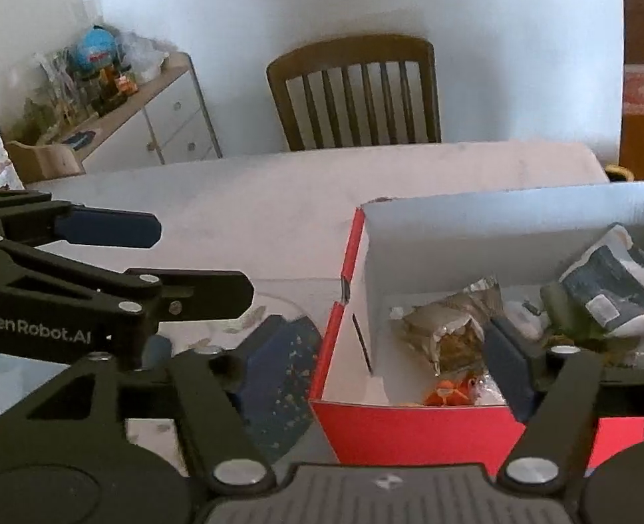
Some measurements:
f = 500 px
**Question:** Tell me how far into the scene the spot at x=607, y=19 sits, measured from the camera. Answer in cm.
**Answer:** The camera is 103cm from the spot at x=607, y=19.

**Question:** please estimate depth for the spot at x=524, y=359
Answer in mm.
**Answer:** Around 94mm.

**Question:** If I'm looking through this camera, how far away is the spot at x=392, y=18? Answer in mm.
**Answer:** Roughly 1181mm from the viewpoint.

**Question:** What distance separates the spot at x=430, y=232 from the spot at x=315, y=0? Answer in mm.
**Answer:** It comes to 1023mm.

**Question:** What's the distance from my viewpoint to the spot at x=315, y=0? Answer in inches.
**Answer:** Looks like 47in.

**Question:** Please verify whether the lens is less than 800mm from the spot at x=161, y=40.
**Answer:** Nope

